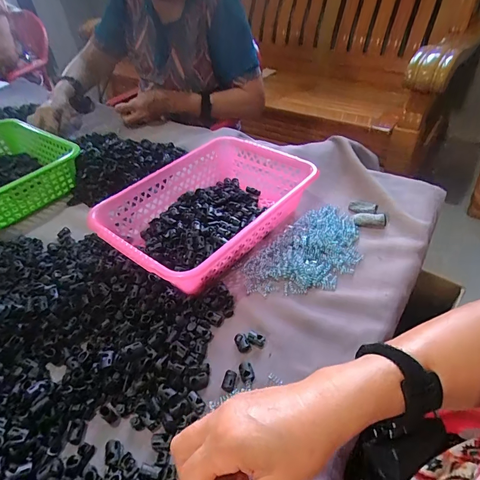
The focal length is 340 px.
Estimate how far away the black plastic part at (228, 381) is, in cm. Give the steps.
Opposite edges: (232, 370), (226, 392)
True size ~ 2.4 cm
Size in pixels = sqrt((232 - 226)**2 + (392 - 370)**2) = 23 px
Depth = focal length * true size / size in pixels = 340 * 2.4 / 23 = 35.5 cm
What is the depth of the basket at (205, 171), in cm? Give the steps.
Opposite edges: (88, 224), (317, 171)
True size ~ 36.8 cm
Size in pixels = sqrt((317 - 88)**2 + (224 - 171)**2) = 235 px
Depth = focal length * true size / size in pixels = 340 * 36.8 / 235 = 53.2 cm
